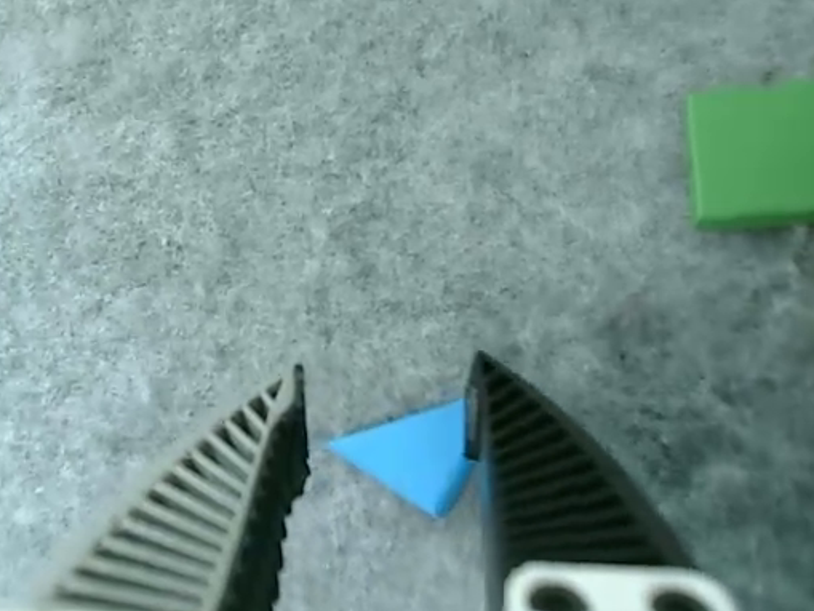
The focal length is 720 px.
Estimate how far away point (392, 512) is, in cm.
18.6
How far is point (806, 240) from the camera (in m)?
0.174
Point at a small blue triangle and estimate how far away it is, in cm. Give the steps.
Position in the image: (413, 453)
Endpoints: (395, 421), (425, 510)
Apparent size = √((425 - 395)² + (510 - 421)²) = 94 px
True size ≈ 2.2 cm
Distance = focal length · true size / apparent size = 720 · 2.2 / 94 = 16.9 cm
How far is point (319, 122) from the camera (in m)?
0.226
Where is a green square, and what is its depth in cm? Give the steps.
Position in the image: (771, 149)
Endpoints: (769, 87), (780, 224)
Apparent size = √((780 - 769)² + (224 - 87)²) = 137 px
True size ≈ 3.5 cm
Distance = focal length · true size / apparent size = 720 · 3.5 / 137 = 18.4 cm
